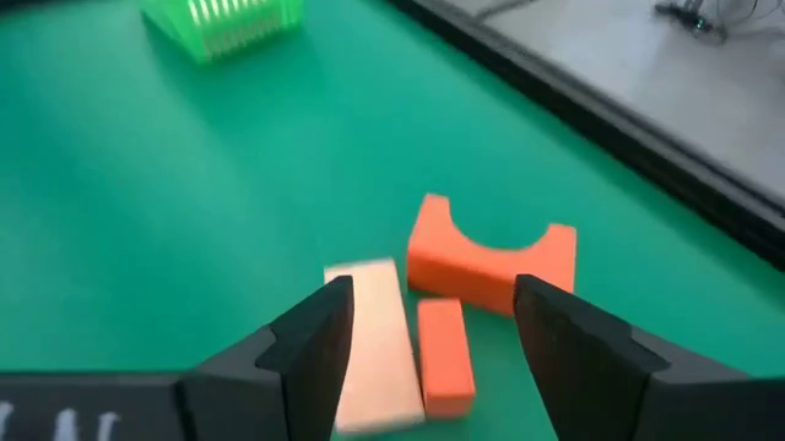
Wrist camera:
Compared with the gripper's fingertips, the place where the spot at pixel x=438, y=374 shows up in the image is lower.
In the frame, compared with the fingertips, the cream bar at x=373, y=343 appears lower.
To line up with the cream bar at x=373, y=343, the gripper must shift left.
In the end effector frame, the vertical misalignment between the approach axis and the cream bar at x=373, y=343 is 36 millimetres down.
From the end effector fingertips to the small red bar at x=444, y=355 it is 33 millimetres.
